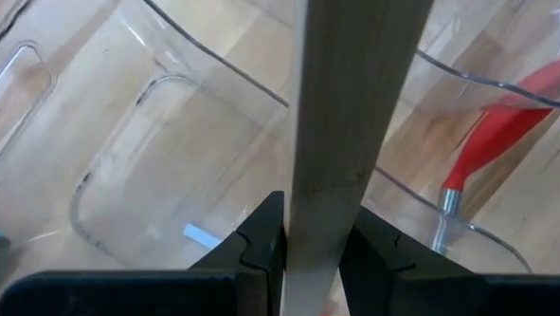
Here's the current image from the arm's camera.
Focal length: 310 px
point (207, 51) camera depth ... 24 centimetres
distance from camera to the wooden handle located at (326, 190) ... 7 centimetres
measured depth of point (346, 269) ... 9 centimetres
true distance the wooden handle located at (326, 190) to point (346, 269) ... 4 centimetres
